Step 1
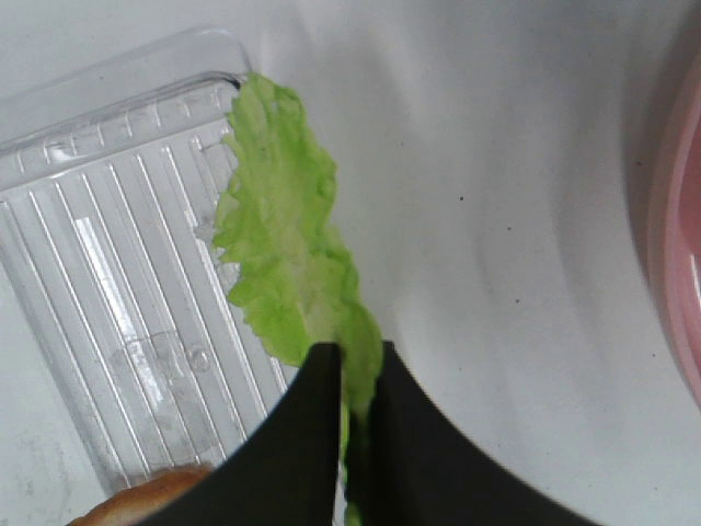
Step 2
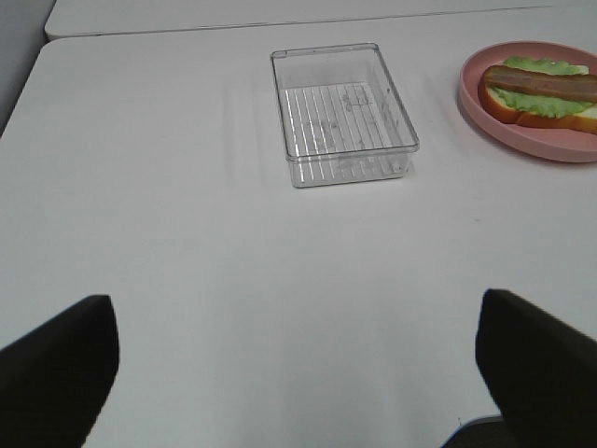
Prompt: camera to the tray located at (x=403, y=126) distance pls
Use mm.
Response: around 494mm

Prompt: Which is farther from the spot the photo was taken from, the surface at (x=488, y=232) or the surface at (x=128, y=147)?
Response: the surface at (x=128, y=147)

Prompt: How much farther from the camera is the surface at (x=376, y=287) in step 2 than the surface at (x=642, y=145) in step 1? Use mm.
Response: 235mm

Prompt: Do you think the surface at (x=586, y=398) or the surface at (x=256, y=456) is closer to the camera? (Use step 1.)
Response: the surface at (x=256, y=456)

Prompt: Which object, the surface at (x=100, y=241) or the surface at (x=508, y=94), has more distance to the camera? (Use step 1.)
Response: the surface at (x=100, y=241)

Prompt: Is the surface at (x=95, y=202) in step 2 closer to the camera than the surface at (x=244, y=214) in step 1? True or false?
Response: false

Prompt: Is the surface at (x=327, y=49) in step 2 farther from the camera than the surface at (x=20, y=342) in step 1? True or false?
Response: true

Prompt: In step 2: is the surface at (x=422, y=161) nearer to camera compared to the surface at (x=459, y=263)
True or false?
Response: false

